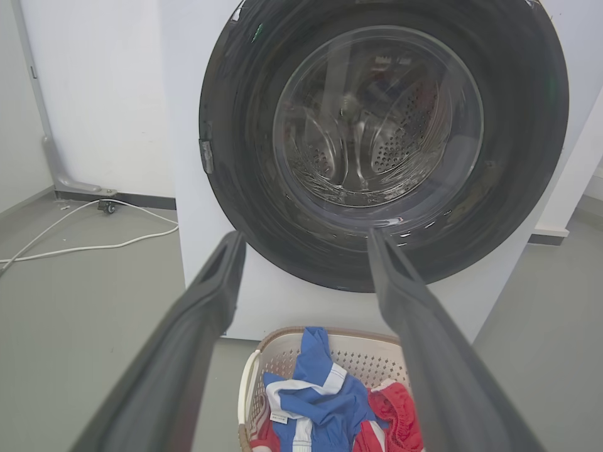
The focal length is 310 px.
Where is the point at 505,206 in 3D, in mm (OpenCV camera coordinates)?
(304, -28, 436)

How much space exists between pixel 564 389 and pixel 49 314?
3.929ft

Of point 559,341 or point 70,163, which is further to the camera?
point 70,163

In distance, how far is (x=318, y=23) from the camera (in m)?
0.37

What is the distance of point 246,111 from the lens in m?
0.42

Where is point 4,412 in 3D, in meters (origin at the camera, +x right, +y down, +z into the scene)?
(-0.524, 0.329, 0.546)

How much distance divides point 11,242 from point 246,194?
947mm

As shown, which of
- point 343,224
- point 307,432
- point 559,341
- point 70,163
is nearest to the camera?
point 307,432

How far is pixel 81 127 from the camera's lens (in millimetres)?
1064

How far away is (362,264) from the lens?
50.3 cm

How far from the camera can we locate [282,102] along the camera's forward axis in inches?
17.44

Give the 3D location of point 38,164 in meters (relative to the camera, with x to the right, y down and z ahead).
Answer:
(-0.888, -0.207, 1.056)

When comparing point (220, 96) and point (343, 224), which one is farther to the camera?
point (343, 224)

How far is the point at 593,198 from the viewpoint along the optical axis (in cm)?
146.8

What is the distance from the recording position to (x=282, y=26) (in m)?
0.36

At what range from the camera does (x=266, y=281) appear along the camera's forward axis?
59.0 centimetres

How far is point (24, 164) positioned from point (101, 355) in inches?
29.38

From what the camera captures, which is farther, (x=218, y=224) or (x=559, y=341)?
(x=559, y=341)

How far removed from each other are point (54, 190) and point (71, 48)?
50.5 centimetres

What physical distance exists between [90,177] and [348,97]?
1.10m

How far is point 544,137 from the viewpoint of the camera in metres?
0.38

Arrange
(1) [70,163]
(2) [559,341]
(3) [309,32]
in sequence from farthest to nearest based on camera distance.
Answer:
(1) [70,163] → (2) [559,341] → (3) [309,32]

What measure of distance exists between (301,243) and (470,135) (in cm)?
30.9
